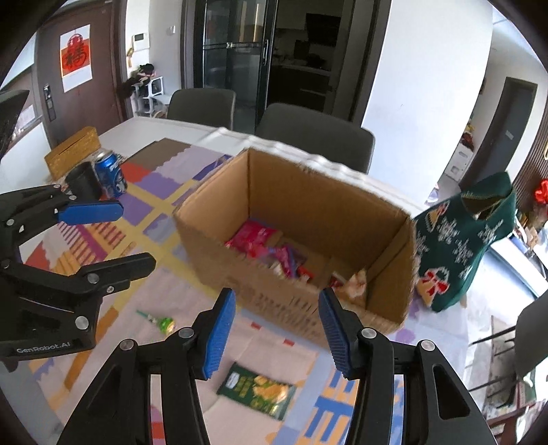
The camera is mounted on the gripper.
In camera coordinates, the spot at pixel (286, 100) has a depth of 290.2 centimetres.
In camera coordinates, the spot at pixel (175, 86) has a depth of 142.7 centimetres.
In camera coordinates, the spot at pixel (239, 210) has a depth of 32.7 centimetres.
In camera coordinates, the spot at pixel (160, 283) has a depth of 28.8 centimetres.
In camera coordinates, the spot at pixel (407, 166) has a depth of 109.6 centimetres.
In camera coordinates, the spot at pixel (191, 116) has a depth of 75.8 centimetres.
